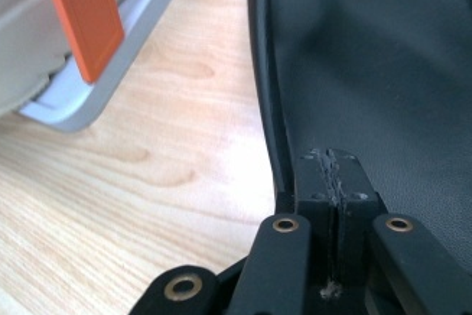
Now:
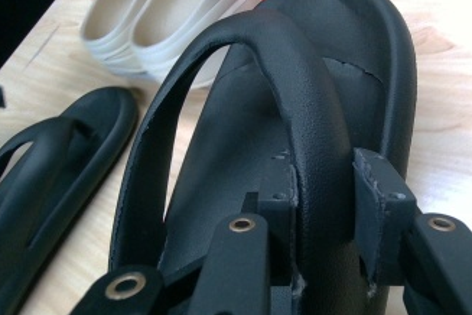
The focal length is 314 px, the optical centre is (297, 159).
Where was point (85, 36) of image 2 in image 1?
out of view
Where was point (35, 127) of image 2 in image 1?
out of view
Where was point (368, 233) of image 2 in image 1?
on the gripper
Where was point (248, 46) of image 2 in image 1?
out of view
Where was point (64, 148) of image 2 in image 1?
out of view
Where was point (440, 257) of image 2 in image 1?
on the gripper
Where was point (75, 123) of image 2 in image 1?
out of view
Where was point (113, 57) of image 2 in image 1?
out of view
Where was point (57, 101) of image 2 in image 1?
out of view
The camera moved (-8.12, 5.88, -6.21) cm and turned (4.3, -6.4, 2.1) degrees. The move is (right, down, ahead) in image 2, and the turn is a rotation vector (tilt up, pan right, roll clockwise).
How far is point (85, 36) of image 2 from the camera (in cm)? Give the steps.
In image 1: out of view, so can't triangulate
Depth ≈ 29.8 cm
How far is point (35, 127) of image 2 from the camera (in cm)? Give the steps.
In image 1: out of view, so can't triangulate
Depth ≈ 26.5 cm
